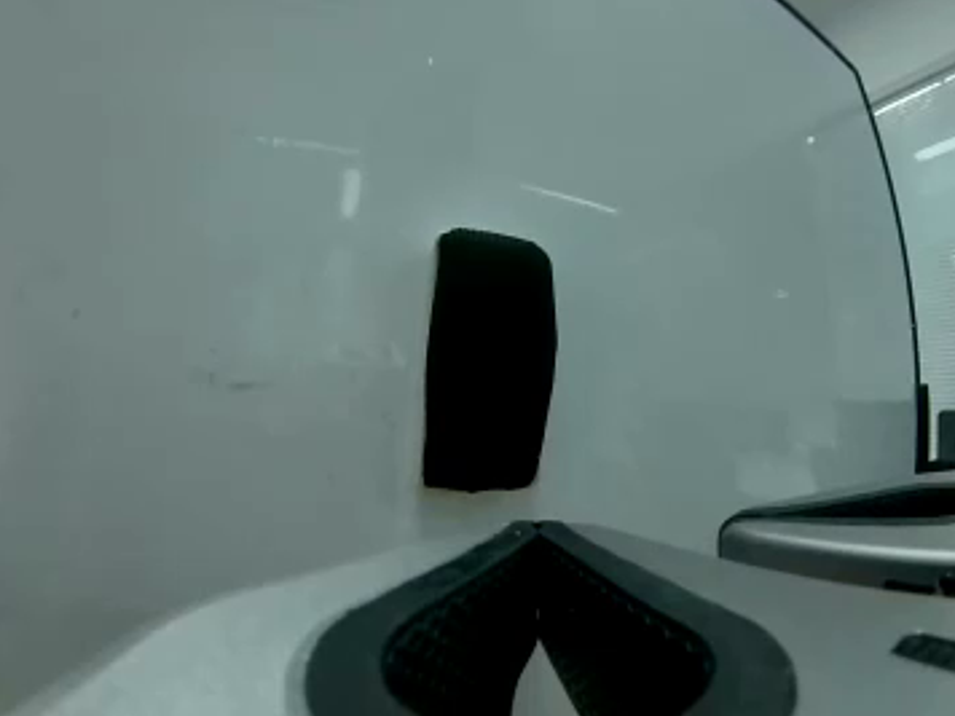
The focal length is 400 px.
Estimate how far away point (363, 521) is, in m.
0.156
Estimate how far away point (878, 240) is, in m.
0.436
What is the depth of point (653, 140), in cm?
26.0
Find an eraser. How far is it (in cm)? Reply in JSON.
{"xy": [492, 358], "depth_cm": 17.9}
